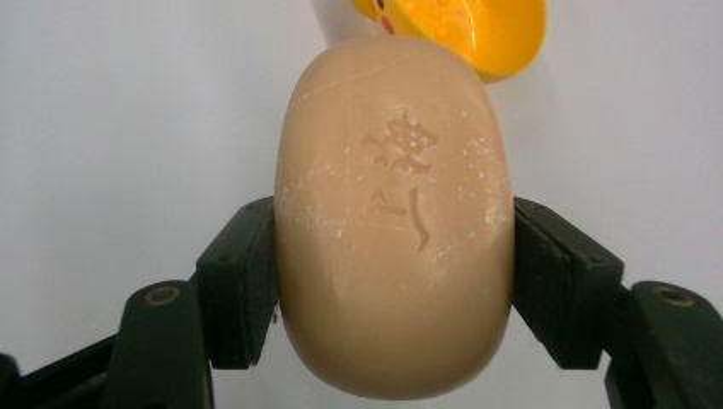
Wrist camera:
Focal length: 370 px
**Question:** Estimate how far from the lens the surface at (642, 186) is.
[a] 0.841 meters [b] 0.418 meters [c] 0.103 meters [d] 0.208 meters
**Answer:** d

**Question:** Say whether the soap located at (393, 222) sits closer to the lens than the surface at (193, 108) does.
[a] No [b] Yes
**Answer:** b

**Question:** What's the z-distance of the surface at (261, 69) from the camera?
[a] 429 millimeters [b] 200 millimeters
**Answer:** b

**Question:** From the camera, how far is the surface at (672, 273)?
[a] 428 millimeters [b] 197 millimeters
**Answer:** b

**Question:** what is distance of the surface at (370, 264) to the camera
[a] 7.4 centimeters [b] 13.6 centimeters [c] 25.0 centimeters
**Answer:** a

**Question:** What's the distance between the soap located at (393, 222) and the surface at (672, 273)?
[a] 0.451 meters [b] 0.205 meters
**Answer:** b

